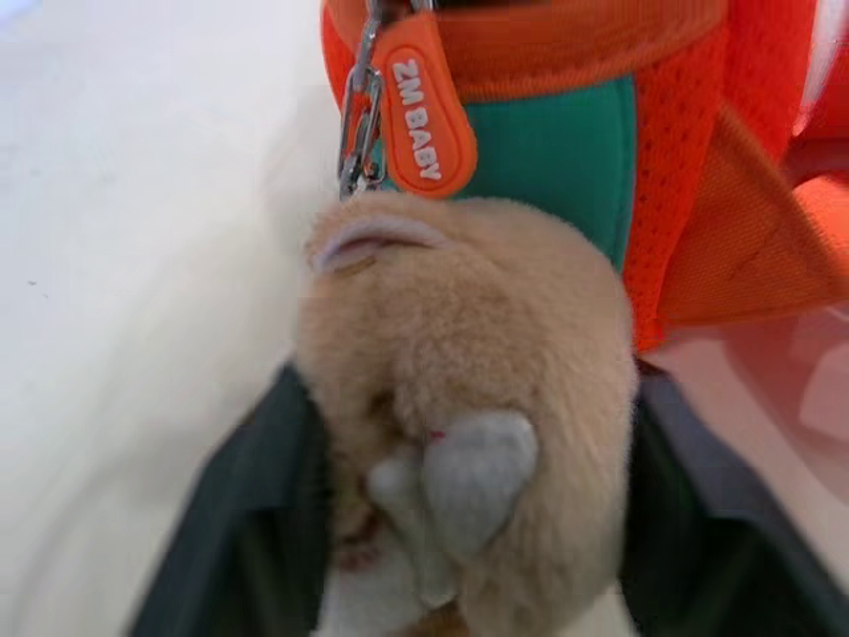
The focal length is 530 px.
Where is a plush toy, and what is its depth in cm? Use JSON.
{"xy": [464, 400], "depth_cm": 6.7}
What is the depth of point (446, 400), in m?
0.07
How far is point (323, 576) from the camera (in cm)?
7.5
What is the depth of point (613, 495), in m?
0.07
